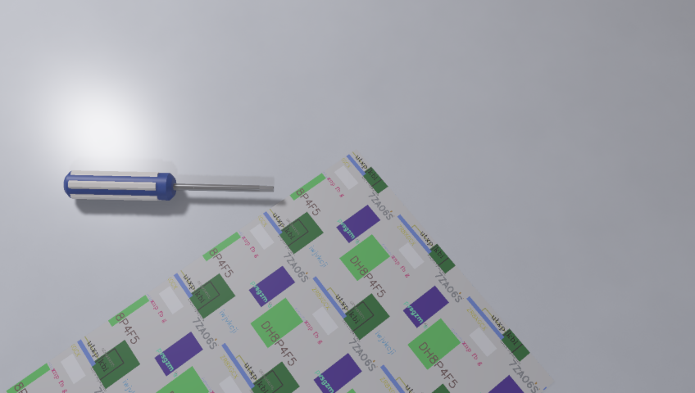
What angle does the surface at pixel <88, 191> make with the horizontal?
53°
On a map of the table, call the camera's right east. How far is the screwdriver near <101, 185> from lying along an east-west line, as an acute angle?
1°
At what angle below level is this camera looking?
68°
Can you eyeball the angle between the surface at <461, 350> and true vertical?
90°
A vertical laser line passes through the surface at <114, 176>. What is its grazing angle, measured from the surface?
80°
